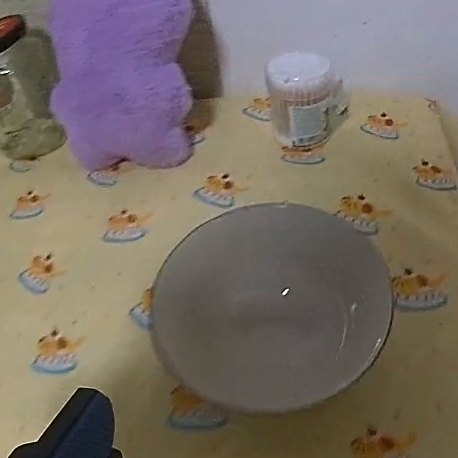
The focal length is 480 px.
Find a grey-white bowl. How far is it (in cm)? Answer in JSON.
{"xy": [273, 310], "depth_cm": 29.0}
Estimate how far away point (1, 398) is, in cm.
28.6
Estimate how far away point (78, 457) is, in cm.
8.9
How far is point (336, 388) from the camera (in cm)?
21.6
